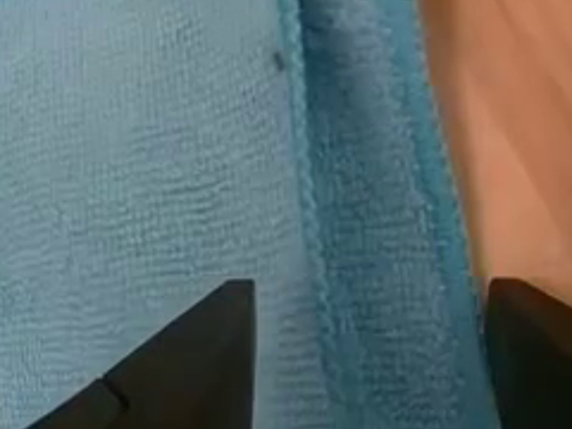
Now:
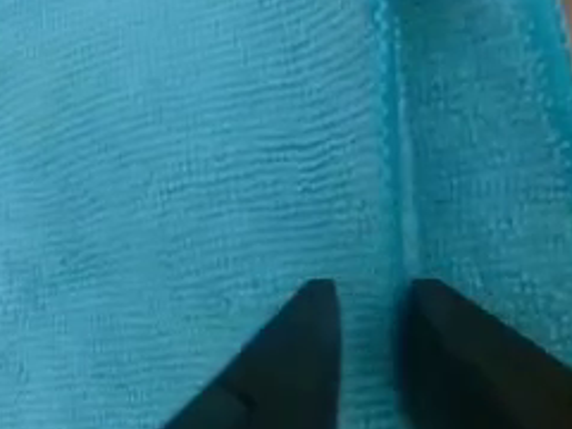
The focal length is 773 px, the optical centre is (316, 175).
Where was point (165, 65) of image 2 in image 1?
[87, 108]
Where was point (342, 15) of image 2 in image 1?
[242, 66]
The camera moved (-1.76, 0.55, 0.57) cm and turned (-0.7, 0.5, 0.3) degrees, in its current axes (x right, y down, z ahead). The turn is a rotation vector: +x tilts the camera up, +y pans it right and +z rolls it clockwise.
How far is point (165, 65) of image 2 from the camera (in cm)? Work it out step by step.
Match in image 1: (87, 108)
Lens distortion: small
With the camera's turn undone = (87, 108) rotated by (0.7, -0.5, -0.3) degrees = (79, 100)
Shift in x = 79 - 165 = -86 px
Pixels from centre = 79 - 316 = -237 px
Depth = (focal length × move right - pixels from centre × move ahead) / shift = (773 × (-1.76) - (-237) × 0.57) / (-86) = (-1360.48 - (-135.09)) / (-86) = -1225.39 / (-86) = 14.2 cm
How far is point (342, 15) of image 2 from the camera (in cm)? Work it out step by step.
Match in image 1: (242, 66)
Lens distortion: small
With the camera's turn undone = (242, 66) rotated by (0.7, -0.5, -0.3) degrees = (234, 57)
Shift in x = 234 - 342 = -108 px
Pixels from centre = 234 - 316 = -82 px
Depth = (focal length × move right - pixels from centre × move ahead) / shift = (773 × (-1.76) - (-82) × 0.57) / (-108) = (-1360.48 - (-46.74)) / (-108) = -1313.74 / (-108) = 12.2 cm
